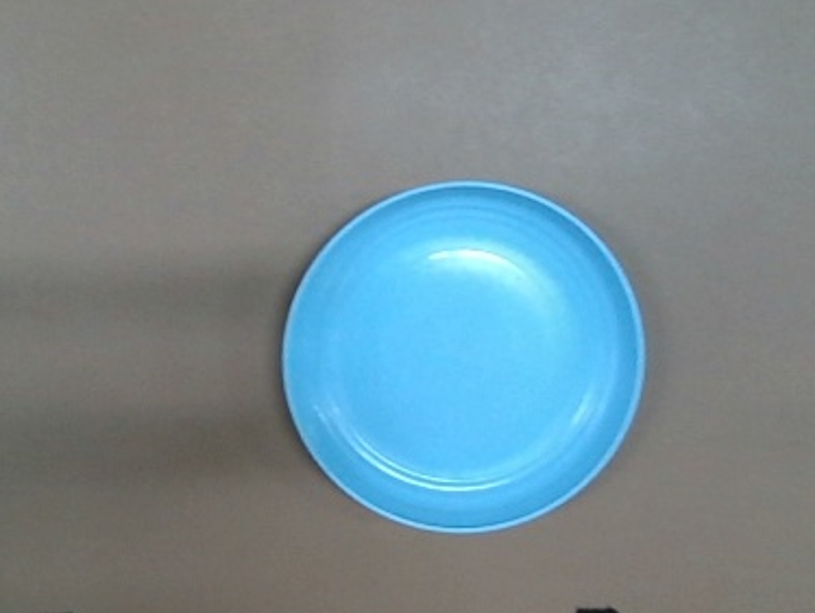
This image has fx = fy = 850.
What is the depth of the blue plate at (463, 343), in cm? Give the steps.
Actual size ≈ 19.8 cm
Opposite edges: (284, 356), (643, 356)
Size in pixels = 643 - 284 = 359 px
Distance from the camera = focal length · actual size / size in pixels = 850 · 19.8 / 359 = 46.9 cm
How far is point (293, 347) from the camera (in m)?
0.465
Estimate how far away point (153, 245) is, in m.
0.478
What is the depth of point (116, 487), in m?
0.502
